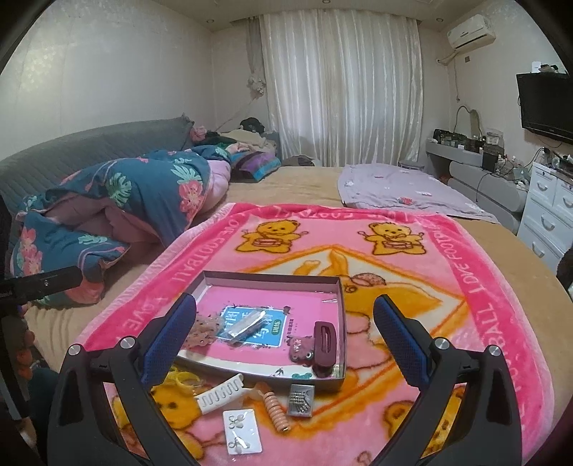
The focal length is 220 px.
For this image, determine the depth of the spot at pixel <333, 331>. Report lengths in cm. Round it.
32 centimeters

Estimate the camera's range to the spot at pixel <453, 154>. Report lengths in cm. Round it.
175 centimeters

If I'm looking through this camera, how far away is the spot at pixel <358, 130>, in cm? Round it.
242 centimeters

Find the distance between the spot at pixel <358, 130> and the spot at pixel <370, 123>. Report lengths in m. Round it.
0.20 meters

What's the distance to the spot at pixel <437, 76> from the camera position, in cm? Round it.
182 centimeters

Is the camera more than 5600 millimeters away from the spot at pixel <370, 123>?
no

